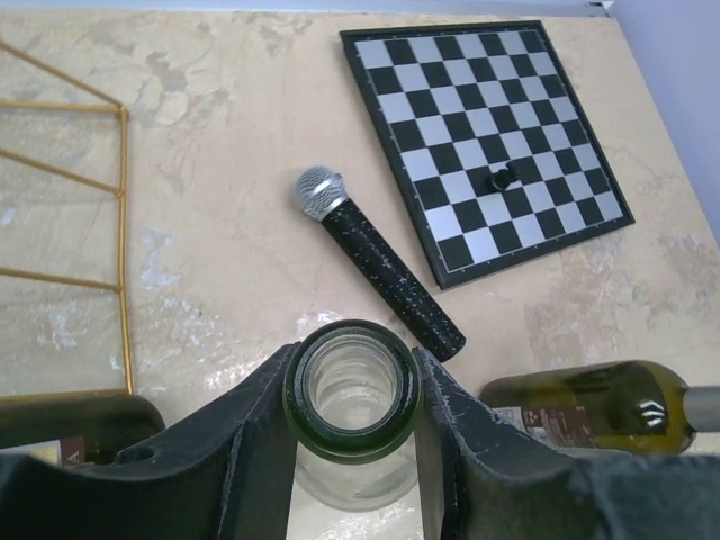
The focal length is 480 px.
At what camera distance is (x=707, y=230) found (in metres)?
0.697

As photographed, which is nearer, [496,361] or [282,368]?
[282,368]

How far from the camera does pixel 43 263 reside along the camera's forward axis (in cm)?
41.0

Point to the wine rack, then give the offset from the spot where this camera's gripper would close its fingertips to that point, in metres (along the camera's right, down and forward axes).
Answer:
[122, 225], offset (-0.208, -0.065, 0.286)

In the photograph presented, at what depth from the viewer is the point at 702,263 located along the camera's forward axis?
67.3cm

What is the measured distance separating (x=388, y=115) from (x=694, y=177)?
52.4cm

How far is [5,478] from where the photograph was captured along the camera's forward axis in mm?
35

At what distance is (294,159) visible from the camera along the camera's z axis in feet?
1.672

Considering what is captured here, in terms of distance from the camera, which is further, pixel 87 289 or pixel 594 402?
pixel 87 289

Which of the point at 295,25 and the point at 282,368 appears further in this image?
the point at 295,25

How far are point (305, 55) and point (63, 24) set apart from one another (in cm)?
23.5

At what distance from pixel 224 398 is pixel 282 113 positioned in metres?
0.468

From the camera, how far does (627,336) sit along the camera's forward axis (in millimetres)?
588

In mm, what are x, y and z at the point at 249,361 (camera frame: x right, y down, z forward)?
(-99, 83, 439)

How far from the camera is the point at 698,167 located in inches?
28.26

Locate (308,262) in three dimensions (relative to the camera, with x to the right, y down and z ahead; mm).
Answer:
(-50, -7, 483)

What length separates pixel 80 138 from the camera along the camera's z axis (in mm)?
447

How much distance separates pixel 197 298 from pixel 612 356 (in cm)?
48.0
